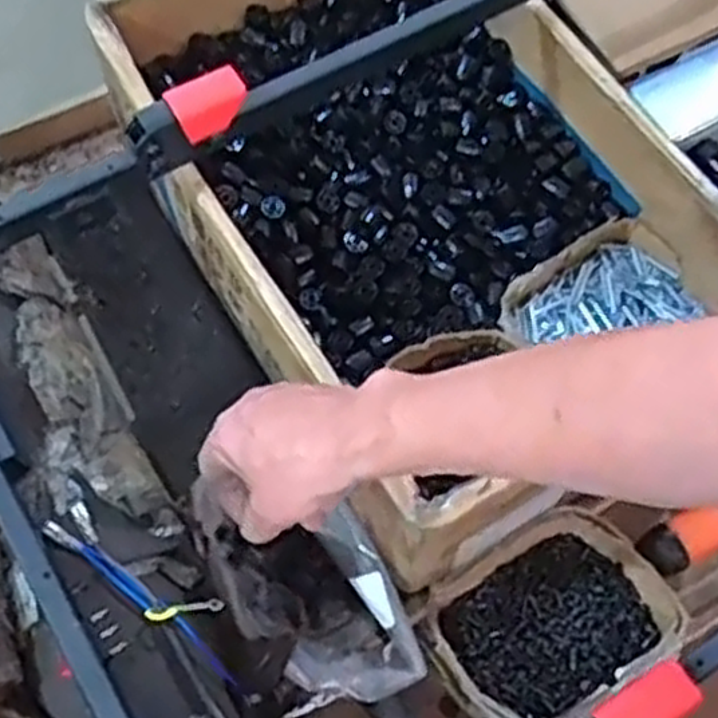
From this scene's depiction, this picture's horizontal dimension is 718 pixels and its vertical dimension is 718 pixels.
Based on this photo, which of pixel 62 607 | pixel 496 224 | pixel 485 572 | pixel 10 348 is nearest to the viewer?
pixel 62 607

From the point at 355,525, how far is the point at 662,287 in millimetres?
334

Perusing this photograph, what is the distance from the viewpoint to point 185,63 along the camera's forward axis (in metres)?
0.89

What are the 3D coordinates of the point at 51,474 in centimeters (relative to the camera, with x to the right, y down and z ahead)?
(-19.1, 7.2, 62.5)

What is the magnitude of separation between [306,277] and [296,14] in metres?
0.27

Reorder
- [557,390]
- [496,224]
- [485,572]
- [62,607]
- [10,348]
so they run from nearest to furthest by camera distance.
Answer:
[557,390], [62,607], [10,348], [485,572], [496,224]

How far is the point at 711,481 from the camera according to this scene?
1.473ft

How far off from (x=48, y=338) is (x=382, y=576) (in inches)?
11.36

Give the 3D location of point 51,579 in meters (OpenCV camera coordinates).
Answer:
(-0.172, 0.123, 0.566)

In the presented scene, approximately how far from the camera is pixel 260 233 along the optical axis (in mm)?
852

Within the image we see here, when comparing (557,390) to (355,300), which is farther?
(355,300)

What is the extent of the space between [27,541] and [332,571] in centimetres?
27.0

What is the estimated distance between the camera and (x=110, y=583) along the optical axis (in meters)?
0.60

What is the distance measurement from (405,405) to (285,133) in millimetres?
415

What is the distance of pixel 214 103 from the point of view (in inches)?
27.14

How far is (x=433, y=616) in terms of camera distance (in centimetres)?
75.9

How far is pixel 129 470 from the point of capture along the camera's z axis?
2.147ft

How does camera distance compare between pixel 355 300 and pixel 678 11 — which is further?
pixel 678 11

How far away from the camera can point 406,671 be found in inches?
28.30

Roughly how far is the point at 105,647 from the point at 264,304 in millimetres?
251

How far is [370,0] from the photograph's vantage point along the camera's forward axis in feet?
3.09

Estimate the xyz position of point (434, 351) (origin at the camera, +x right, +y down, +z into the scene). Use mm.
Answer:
(60, -6, 787)
